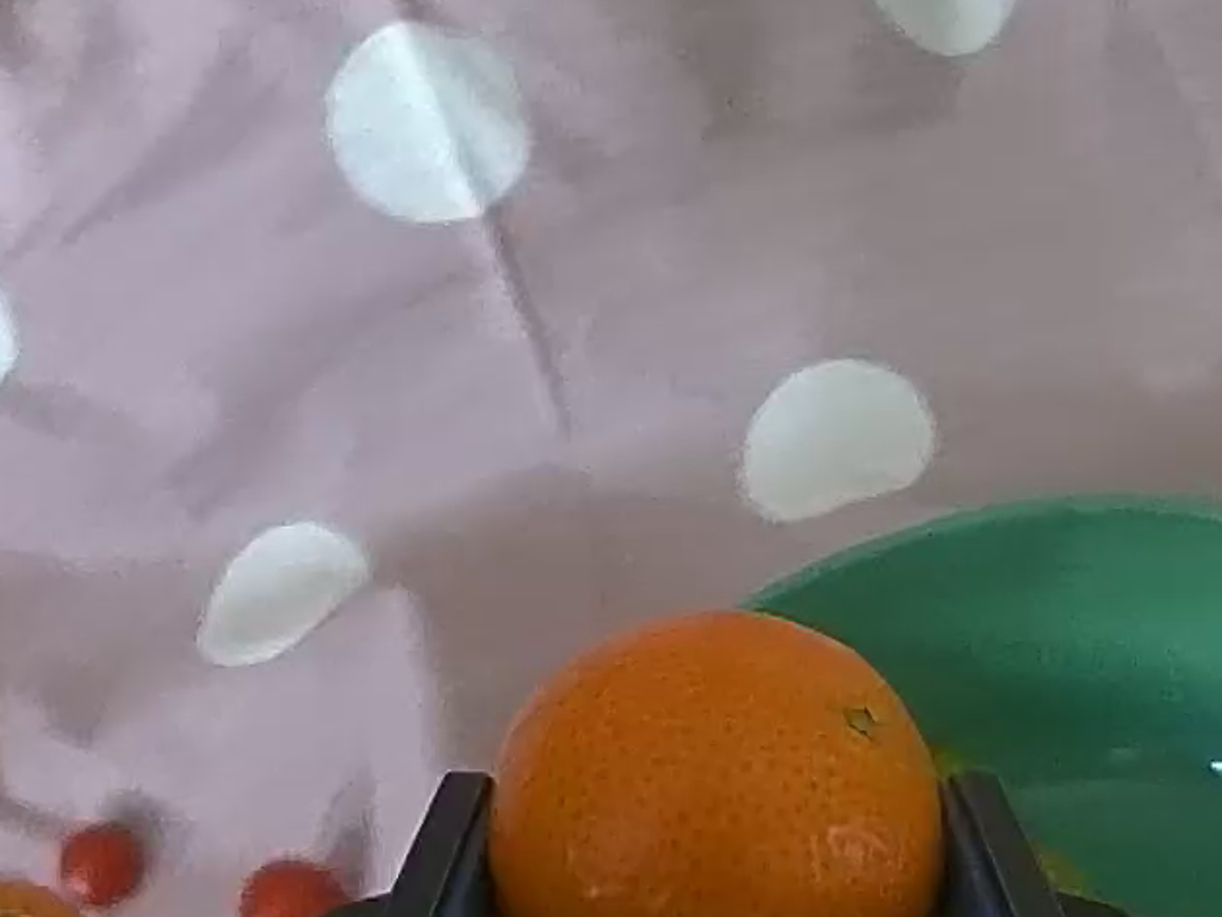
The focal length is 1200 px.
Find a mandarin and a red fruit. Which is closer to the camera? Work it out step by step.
Mandarin: pixel (715, 857), depth ~ 9.5 cm
Red fruit: pixel (101, 857), depth ~ 34.7 cm
Compare the depths: 9.5 < 34.7
Closer: mandarin
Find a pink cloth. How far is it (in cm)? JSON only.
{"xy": [511, 94], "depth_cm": 38.1}
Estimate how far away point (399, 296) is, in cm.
39.9
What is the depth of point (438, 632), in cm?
35.6
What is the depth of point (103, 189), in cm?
36.0
